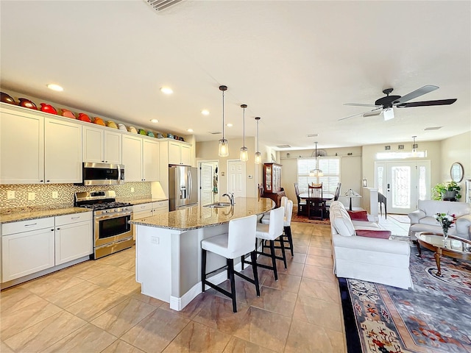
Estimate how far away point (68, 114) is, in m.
3.426
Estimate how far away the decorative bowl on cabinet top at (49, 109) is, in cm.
318.7
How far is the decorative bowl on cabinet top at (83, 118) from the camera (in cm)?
366.6
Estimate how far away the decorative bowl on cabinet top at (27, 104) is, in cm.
294.5
